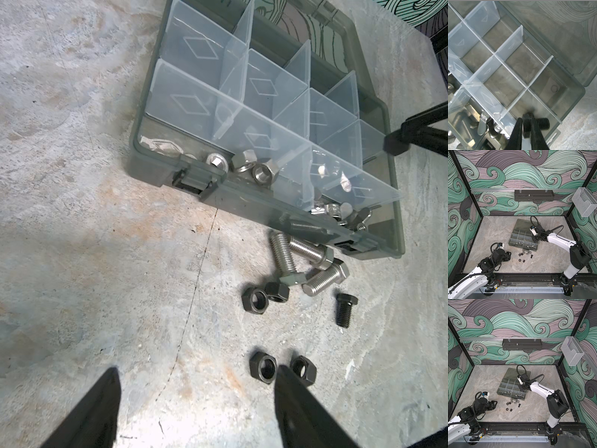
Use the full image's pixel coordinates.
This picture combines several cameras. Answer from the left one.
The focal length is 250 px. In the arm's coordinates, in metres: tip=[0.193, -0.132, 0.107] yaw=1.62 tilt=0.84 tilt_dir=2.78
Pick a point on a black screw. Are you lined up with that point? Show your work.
Black screw: at (344, 310)
Spot straight below the gripper: (137, 345)
Gap right in the picture: about 0.213 m
Gap up in the picture: about 0.021 m
Picture right, in the arm's axes = (cos(yaw), sin(yaw)) = (cos(1.62), sin(1.62)) = (-0.049, 0.999)
Picture up, in the arm's axes = (-sin(yaw), cos(yaw)) = (-0.999, -0.049)
Move = gap right * picture right + gap up * picture up = 0.213 * (-0.049, 0.999) + 0.021 * (-0.999, -0.049) = (-0.031, 0.212) m
Goal = tip + move = (0.193, -0.132) + (-0.031, 0.212) = (0.162, 0.080) m
Length of the move = sqrt((-0.031)^2 + 0.212^2) = 0.214 m
Lined up (within 0.02 m)? 0.214 >= 0.02, so no
